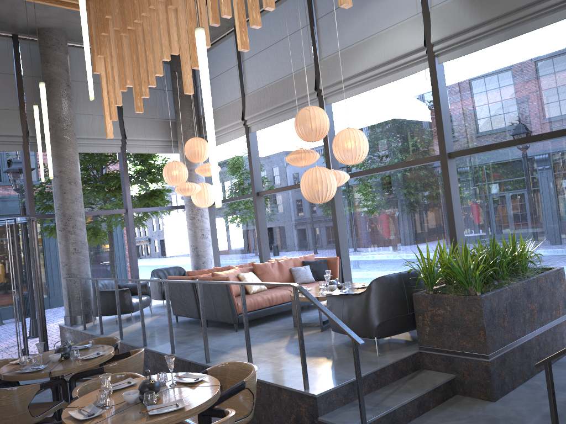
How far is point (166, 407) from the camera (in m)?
3.198
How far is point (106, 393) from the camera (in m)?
3.343
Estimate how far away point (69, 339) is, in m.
5.323
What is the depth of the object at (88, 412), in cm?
331.0
